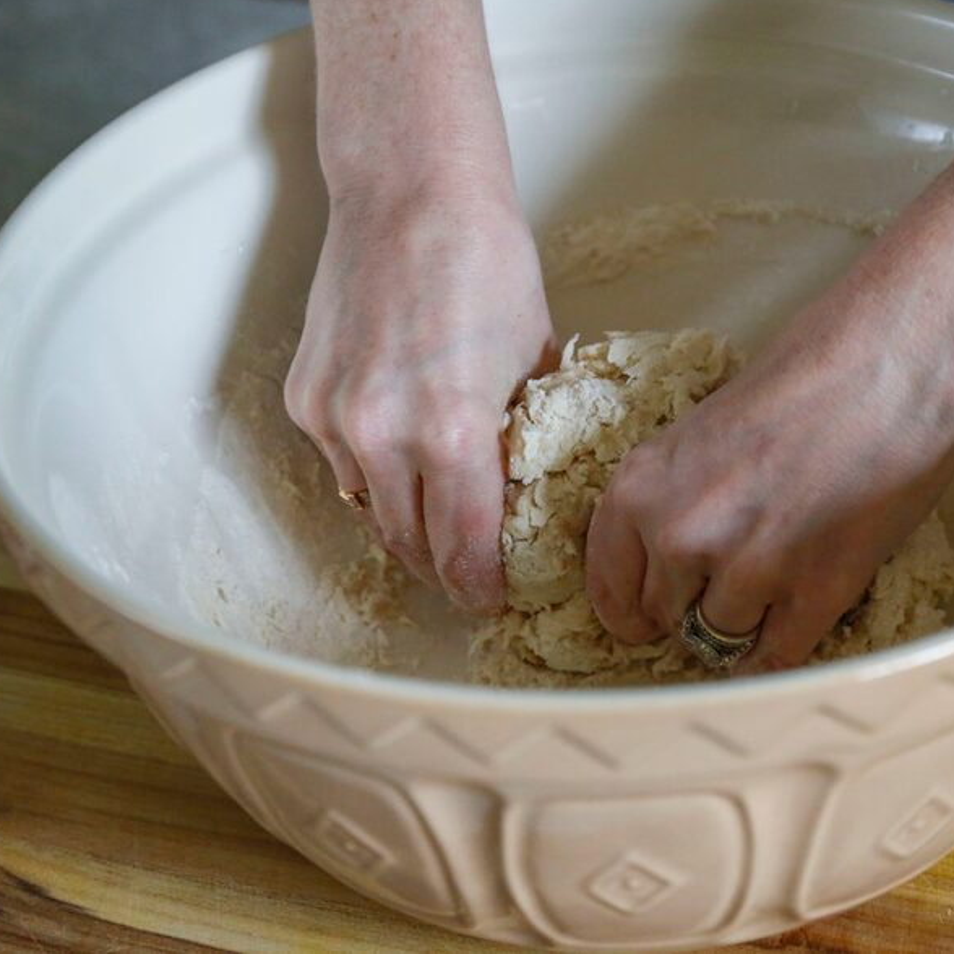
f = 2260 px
The gold ring at 714,640: how long?
a. 1.6 inches
b. 0.7 inches
b
Range to the gold ring at 714,640?
a. 48.8 inches
b. 24.1 inches
c. 11.9 inches
d. 5.9 inches
b
